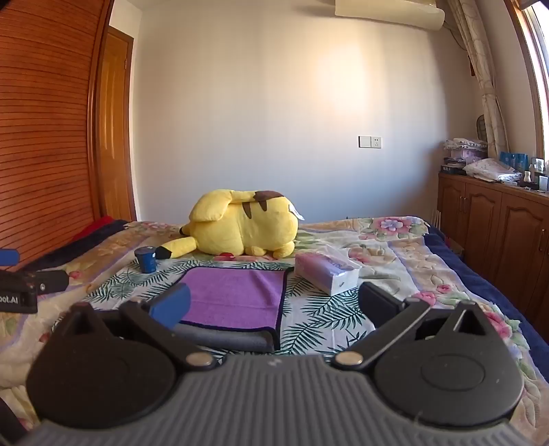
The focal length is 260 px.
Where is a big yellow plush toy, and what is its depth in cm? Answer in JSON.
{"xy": [254, 223], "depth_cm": 82.5}
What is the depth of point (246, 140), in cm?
174.0
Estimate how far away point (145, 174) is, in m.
1.875
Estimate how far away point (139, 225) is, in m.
1.072
